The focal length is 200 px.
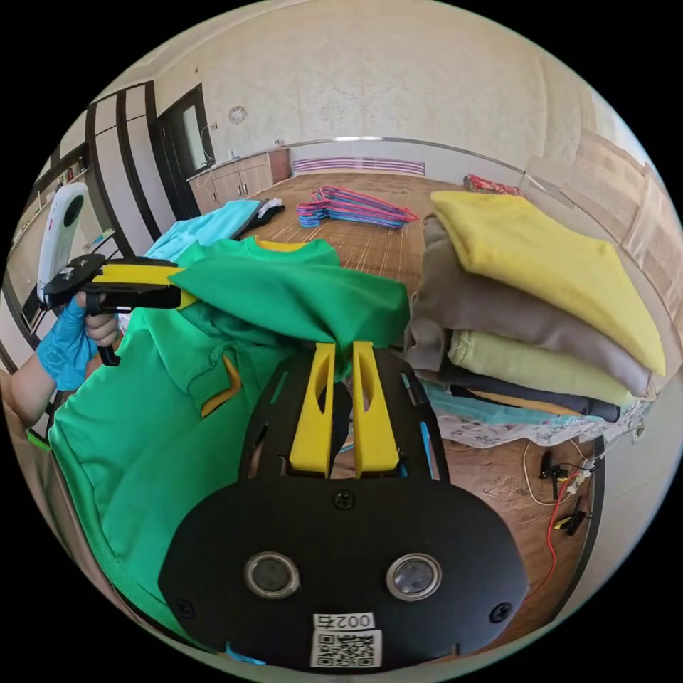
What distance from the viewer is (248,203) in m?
0.603

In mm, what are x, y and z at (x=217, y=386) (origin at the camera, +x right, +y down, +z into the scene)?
(-175, 56, 240)

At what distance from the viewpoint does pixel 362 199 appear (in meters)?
0.616

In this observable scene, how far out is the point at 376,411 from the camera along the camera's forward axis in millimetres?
76

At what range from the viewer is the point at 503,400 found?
0.178 meters

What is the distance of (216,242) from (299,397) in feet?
2.133

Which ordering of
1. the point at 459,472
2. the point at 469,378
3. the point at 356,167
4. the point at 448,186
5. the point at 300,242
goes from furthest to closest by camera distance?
the point at 356,167, the point at 448,186, the point at 459,472, the point at 300,242, the point at 469,378

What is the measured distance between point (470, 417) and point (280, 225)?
782mm

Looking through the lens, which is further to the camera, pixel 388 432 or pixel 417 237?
pixel 417 237

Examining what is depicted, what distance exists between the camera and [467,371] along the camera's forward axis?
17.0 cm

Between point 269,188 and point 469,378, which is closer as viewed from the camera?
point 469,378

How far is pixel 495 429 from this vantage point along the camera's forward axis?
0.334 meters

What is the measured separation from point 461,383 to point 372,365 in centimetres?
13.6

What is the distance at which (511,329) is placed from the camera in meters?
0.113

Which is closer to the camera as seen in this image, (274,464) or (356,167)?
(274,464)

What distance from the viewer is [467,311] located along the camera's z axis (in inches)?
4.68

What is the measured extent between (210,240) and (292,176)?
6.308 ft

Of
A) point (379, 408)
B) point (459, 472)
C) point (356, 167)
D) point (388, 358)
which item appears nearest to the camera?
point (379, 408)

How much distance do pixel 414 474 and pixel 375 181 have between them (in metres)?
1.722

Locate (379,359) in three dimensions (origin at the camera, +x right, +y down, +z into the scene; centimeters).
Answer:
(1.8, 0.7, 10.1)

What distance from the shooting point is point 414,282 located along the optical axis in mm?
380

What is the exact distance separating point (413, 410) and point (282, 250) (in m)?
0.495

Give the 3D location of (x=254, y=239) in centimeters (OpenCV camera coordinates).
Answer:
(-25.6, -30.3, 49.0)
